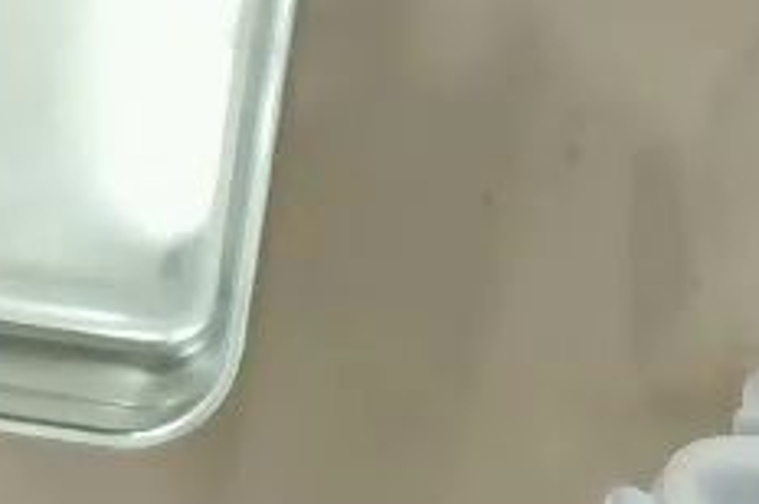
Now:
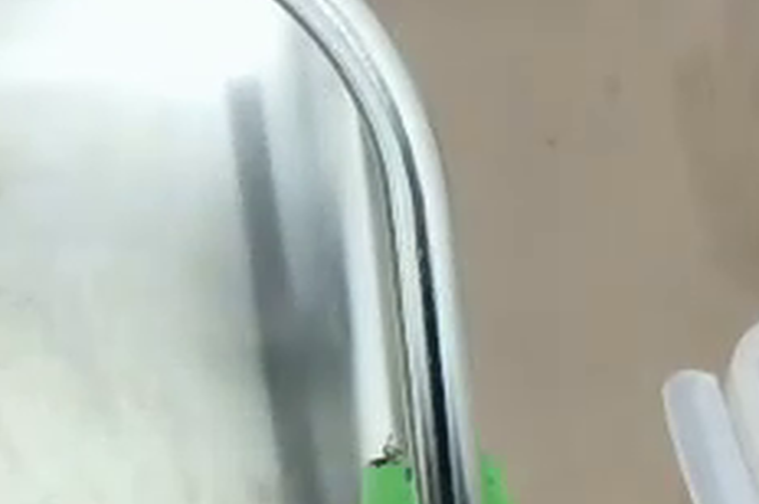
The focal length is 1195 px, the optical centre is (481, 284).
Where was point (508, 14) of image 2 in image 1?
[480, 44]
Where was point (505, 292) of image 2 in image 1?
[391, 350]
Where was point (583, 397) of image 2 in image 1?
[447, 483]
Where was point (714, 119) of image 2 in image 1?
[667, 215]
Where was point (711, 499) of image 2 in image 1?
out of view
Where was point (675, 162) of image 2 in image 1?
[614, 250]
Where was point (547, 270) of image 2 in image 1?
[445, 335]
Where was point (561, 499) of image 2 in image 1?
out of view
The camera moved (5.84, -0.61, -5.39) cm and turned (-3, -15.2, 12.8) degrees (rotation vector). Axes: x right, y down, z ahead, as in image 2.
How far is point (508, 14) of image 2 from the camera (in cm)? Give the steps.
In image 1: (480, 44)
Lens distortion: small
With the camera's turn undone = (480, 44) rotated by (3, 15.2, -12.8) degrees = (740, -60)
Disparity in x = 740 - 508 = 232 px
Pixels from centre = 740 - 481 = 259 px
Depth = (focal length · move right - pixels from centre · move ahead) / disparity = (1195 · 5.84 - 259 · (-5.39)) / 232 = (6978.8 - (-1396.01)) / 232 = 8374.81 / 232 = 36.1 cm
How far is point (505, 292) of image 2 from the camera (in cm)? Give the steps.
In image 1: (391, 350)
Lens distortion: small
With the camera's turn undone = (391, 350) rotated by (3, 15.2, -12.8) degrees = (718, 271)
Disparity in x = 718 - 505 = 213 px
Pixels from centre = 718 - 481 = 237 px
Depth = (focal length · move right - pixels from centre · move ahead) / disparity = (1195 · 5.84 - 237 · (-5.39)) / 213 = (6978.8 - (-1277.43)) / 213 = 8256.23 / 213 = 38.8 cm
